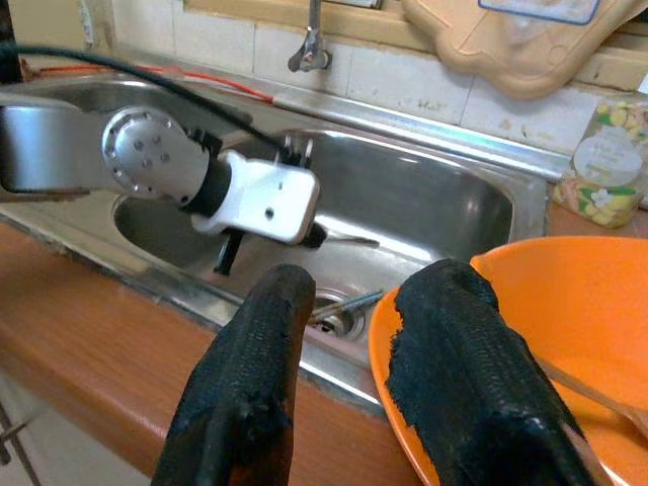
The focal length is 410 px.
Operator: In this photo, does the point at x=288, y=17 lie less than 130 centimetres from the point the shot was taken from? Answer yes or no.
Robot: Yes
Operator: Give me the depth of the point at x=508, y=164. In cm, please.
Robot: It's about 54.5 centimetres away.
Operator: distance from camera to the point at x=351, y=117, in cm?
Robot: Estimated at 63.7 centimetres.
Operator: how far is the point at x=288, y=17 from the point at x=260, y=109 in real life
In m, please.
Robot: About 0.161 metres, straight-line.
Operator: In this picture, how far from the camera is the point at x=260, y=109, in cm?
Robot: 65.8 centimetres, roughly.
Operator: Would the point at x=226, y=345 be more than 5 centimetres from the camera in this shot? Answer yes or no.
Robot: Yes
